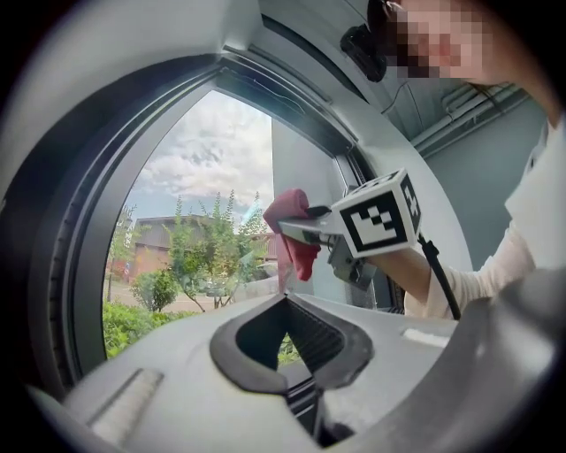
the red cloth at (303, 261) vs the point at (386, 240) depth delta - 14.8 centimeters.
the point at (350, 121) vs the point at (401, 217) depth delta - 58.6 centimeters.
the point at (364, 141) vs the point at (294, 249) depth delta - 34.9 centimeters.
direct distance the point at (386, 240)–the red cloth at (303, 261) - 16.7 centimeters.
line length the point at (311, 315) to the point at (388, 186) - 11.0 centimeters.
depth at the point at (311, 315) - 7.3 centimeters.
